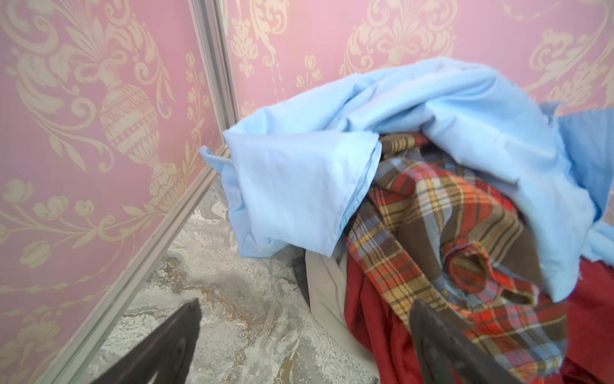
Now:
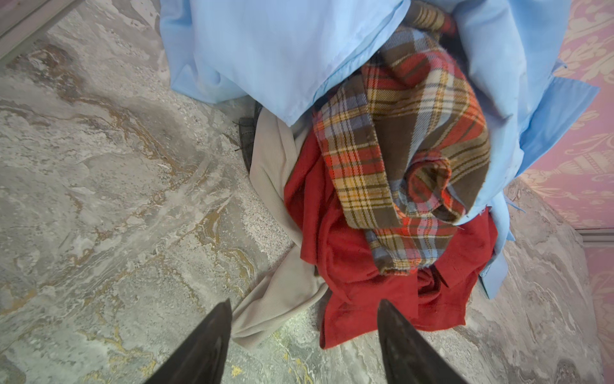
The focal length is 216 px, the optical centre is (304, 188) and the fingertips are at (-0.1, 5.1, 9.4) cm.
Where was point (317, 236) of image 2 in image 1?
[392, 362]
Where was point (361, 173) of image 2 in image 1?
[403, 281]
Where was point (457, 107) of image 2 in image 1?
[455, 199]
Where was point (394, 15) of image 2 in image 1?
[372, 159]
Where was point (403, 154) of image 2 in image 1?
[428, 253]
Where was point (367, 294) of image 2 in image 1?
out of view
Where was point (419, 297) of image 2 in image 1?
out of view
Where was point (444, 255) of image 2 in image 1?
[577, 347]
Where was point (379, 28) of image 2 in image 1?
[365, 170]
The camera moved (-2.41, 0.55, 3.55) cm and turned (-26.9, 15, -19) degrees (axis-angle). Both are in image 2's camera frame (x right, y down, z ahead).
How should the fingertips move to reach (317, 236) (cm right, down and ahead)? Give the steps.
In image 1: (392, 362)
Lens distortion: small, but non-square pixels can throw off triangulation
Depth ≈ 18.5 cm
Right of the camera ≈ 1.1 cm
Down from the camera ≈ 3.9 cm
Offset = (right, down, depth) - fingertips = (1.1, 3.9, 18.5) - (-0.1, 5.1, 9.4) = (1.2, -1.2, 9.1) cm
Between the fingers? no
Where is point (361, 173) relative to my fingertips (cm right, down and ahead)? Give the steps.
In image 1: (403, 281)
Lens distortion: small
Corrected for the turn = (403, 281) rotated by (26.9, -15, 19) degrees = (321, 187)
Shift in x = 321 - 361 = -40 px
Pixels from centre = 321 - 304 = 17 px
Depth = (focal length × move right - pixels from centre × move ahead) / shift = (216 × (-2.41) - 17 × 3.55) / (-40) = (-520.56 - 60.35) / (-40) = -580.91 / (-40) = 14.5 cm
Right of the camera = (x - centre x) × depth / focal length = (361 - 304) × 14.5 / 216 = 3.8 cm
Down from the camera = (y - centre y) × depth / focal length = (173 - 188) × 14.5 / 216 = -1.0 cm
Offset = (right, down, depth) - fingertips = (3.8, -1.0, 14.5) - (-0.1, 5.1, 9.4) = (3.9, -6.1, 5.1) cm
Between the fingers? no
